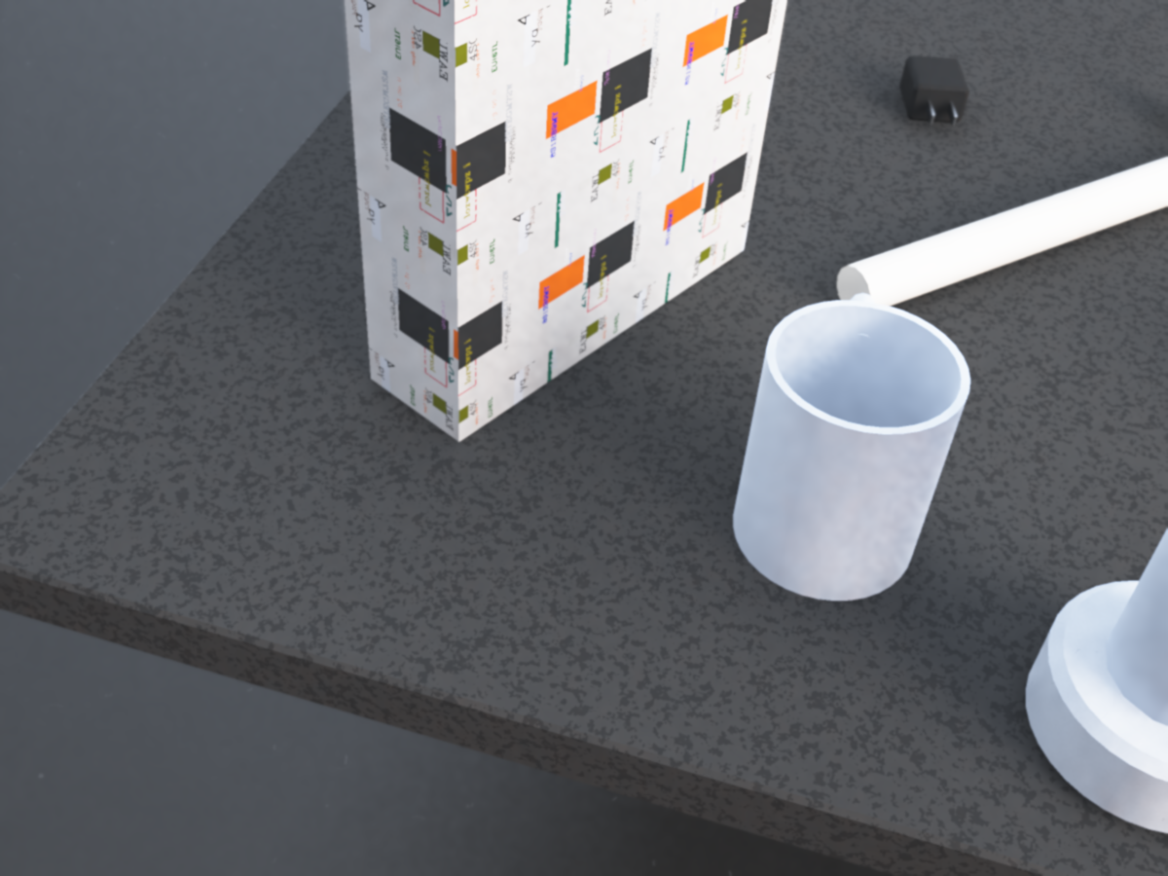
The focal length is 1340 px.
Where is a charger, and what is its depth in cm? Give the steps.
Position in the image: (933, 89)
Edge pixels: (899, 88), (968, 92)
Size in the image = √((968 − 899)² + (92 − 88)²) = 69 px
Actual size ≈ 4.0 cm
Depth = focal length × actual size ÷ size in the image = 1340 × 4.0 ÷ 69 = 77.7 cm
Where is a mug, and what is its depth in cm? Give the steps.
Position in the image: (836, 474)
Edge pixels: (791, 589), (889, 306)
Size in the image = √((889 − 791)² + (589 − 306)²) = 299 px
Actual size ≈ 11.3 cm
Depth = focal length × actual size ÷ size in the image = 1340 × 11.3 ÷ 299 = 50.6 cm
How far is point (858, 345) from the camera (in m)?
0.513
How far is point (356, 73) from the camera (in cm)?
48.1
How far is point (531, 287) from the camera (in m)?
0.544
